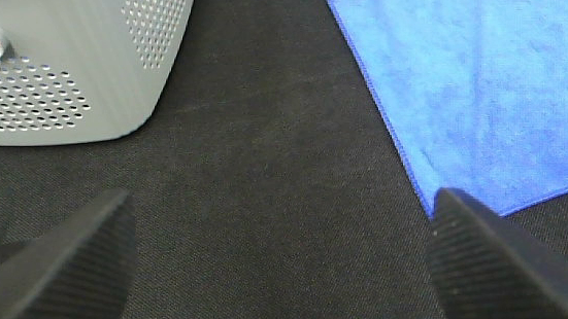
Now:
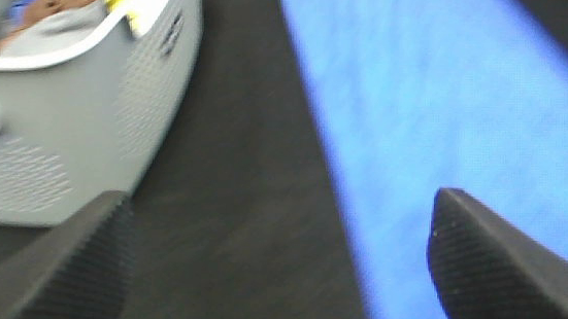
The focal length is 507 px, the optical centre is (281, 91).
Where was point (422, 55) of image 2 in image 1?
out of view
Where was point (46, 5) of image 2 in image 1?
out of view
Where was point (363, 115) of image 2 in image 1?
[381, 5]
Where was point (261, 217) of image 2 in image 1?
[287, 116]
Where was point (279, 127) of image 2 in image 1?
[295, 28]
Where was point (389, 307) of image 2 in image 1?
[423, 183]
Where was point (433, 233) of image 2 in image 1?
on the gripper
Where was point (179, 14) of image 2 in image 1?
out of view
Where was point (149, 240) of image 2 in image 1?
[180, 149]
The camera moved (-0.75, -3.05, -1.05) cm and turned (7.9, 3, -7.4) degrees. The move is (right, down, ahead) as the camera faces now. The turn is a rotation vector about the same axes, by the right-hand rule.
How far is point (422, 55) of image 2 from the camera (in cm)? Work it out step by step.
Match in image 1: out of view, so can't triangulate
Depth by eye ≈ 63.8 cm
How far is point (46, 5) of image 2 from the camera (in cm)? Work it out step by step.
Match in image 1: out of view, so can't triangulate
Depth by eye ≈ 51.9 cm
